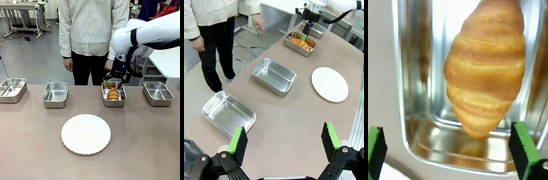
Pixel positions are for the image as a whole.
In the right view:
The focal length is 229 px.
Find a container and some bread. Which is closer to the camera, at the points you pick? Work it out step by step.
Container: at (412, 44), depth: about 18.9 cm
Bread: at (486, 60), depth: about 16.7 cm
Compare the depths: 16.7 < 18.9
Closer to the camera: bread
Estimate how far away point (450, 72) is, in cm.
18.5
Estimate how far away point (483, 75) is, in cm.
17.0
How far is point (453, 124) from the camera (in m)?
0.25
